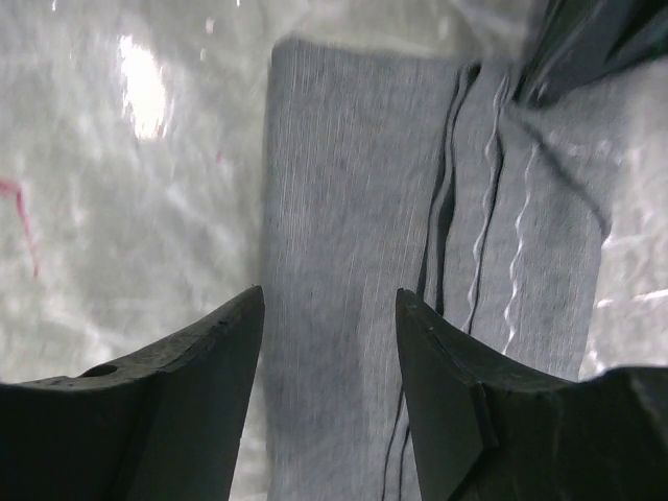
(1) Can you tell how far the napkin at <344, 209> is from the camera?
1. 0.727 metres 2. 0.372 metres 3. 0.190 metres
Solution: 3
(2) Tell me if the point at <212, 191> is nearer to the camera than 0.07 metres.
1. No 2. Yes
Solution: 1
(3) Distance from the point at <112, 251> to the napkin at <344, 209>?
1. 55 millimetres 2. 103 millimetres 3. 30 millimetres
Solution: 2
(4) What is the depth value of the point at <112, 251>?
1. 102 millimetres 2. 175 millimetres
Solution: 2
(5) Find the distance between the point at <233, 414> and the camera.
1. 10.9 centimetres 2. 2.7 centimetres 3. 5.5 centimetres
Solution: 1
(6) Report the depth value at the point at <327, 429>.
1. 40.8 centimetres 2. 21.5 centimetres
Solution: 2
